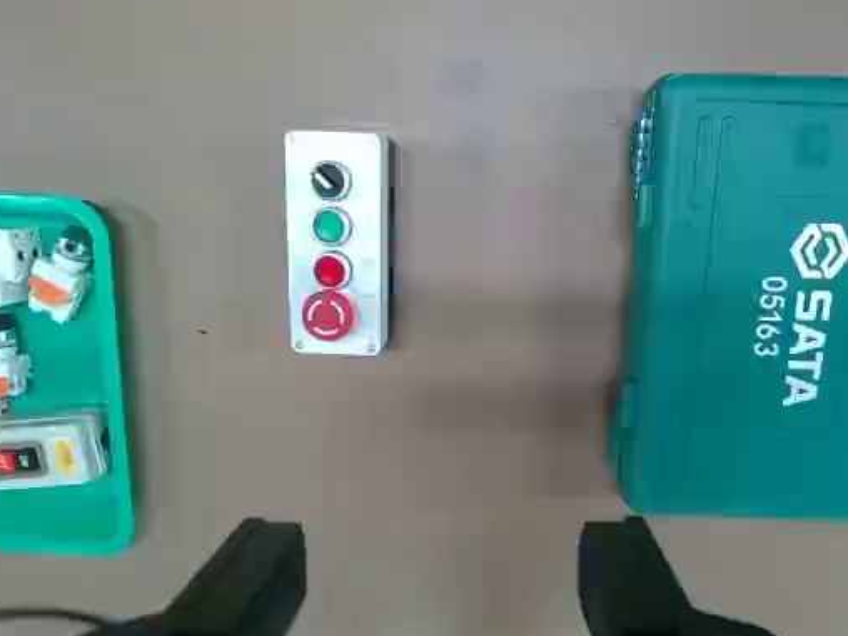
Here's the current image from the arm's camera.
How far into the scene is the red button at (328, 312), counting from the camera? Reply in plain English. The distance from the camera to the red button at (328, 312) is 49.4cm.
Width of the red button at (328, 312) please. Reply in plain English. For the red button at (328, 312), the width is 4.0cm.
